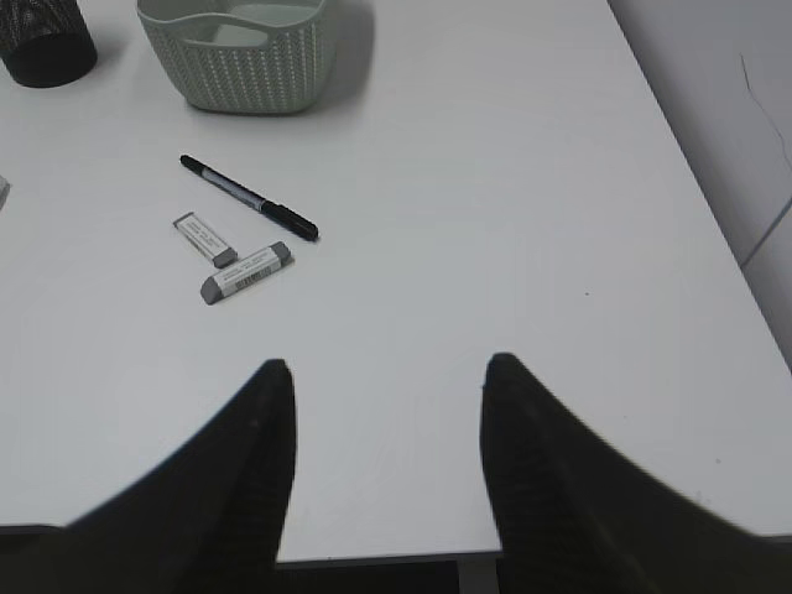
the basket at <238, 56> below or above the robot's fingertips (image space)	above
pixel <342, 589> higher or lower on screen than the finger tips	lower
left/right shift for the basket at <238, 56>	11.1 centimetres left
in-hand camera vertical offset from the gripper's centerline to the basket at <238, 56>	3.2 centimetres up
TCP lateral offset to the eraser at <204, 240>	12.7 centimetres left
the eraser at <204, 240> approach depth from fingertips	30.4 centimetres
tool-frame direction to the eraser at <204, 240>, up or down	down
